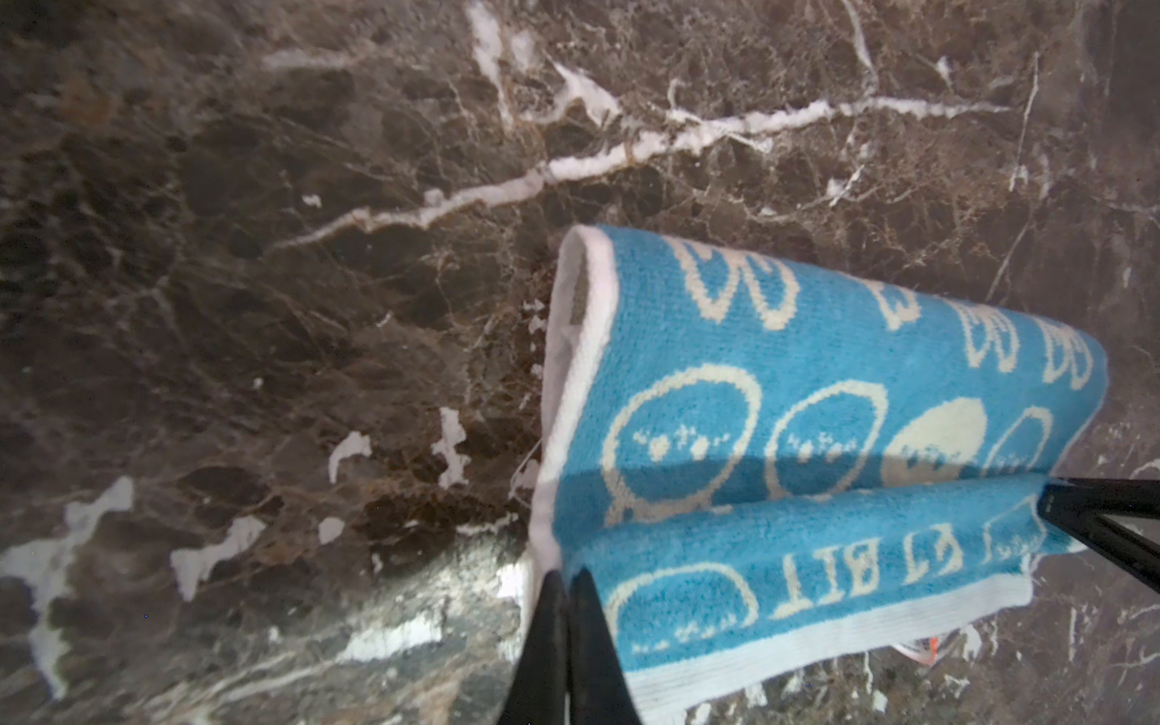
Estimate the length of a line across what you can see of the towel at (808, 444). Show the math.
Real size: about 13.2 cm
Opposite edges: (763, 679), (842, 274)
Apparent size = sqrt((842 - 763)^2 + (679 - 274)^2) = 413 px
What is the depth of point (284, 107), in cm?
8.9
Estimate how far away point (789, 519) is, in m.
0.12
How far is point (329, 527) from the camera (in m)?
0.10
